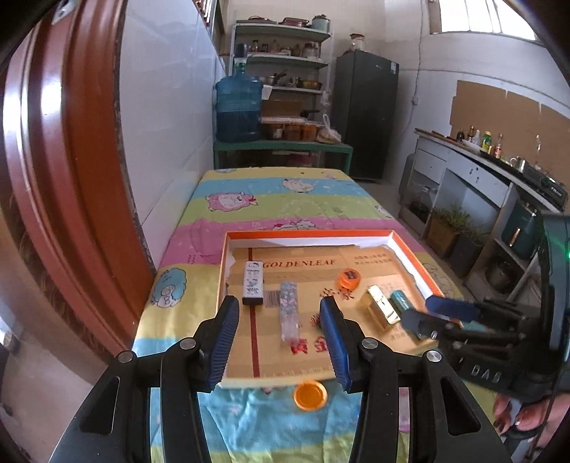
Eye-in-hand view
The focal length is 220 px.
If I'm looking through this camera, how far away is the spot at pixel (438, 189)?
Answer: 1.174 m.
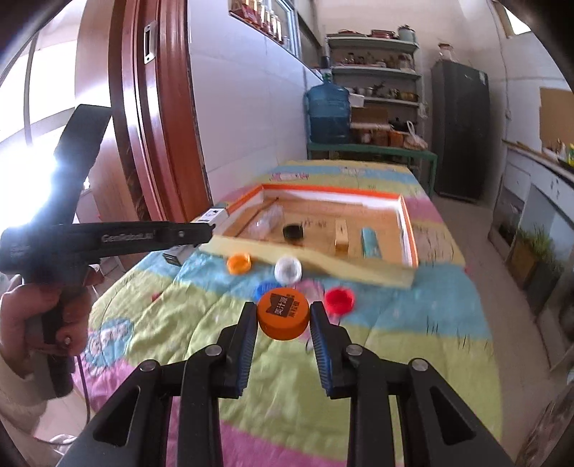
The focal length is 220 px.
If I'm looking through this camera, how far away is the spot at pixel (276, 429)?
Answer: 0.119 m.
